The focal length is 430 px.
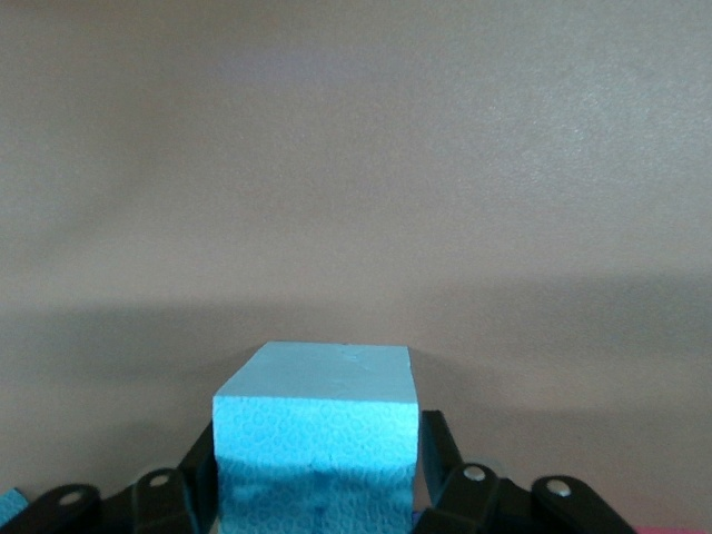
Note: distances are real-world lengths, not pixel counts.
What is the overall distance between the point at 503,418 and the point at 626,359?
5.5 cm

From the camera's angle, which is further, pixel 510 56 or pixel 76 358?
pixel 76 358

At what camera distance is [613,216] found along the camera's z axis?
0.555 feet

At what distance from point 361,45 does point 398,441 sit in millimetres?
146

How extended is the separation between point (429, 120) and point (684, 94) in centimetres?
9.7

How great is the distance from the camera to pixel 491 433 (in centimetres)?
18.1

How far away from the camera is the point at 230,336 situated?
0.184 m

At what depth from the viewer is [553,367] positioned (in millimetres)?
176

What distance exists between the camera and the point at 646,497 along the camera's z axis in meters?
0.178

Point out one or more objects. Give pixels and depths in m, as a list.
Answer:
- light blue block (316,428): 0.120 m

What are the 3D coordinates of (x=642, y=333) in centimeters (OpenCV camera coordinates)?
(11.5, 2.6, 17.2)

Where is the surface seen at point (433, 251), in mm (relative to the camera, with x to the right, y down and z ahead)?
(30, -7, 175)

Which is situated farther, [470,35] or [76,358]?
[76,358]

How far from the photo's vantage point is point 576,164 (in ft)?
0.552

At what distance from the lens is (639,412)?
175mm

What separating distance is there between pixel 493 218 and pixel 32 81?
20.0 centimetres

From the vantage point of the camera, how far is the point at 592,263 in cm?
17.1
